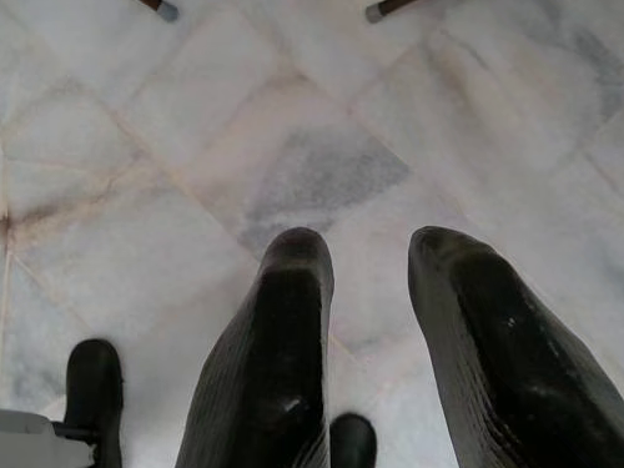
The estimated depth of the spot at pixel (312, 4) from the camera is 0.81 m.
From where the picture was taken, the floor seen at (292, 116) is about 0.77 m away.
The range from the camera to the spot at pixel (355, 127) is 0.76 m.
The estimated distance from the floor seen at (292, 116) to the spot at pixel (312, 4) is 0.21 m.
The estimated depth of the spot at pixel (207, 66) from the camera is 0.79 m.
The picture puts the spot at pixel (270, 36) at a depth of 0.80 m.
The distance from the camera to the spot at pixel (486, 110) comes out to 0.75 m.
The z-distance from the camera to the spot at pixel (92, 120) is 0.79 m.
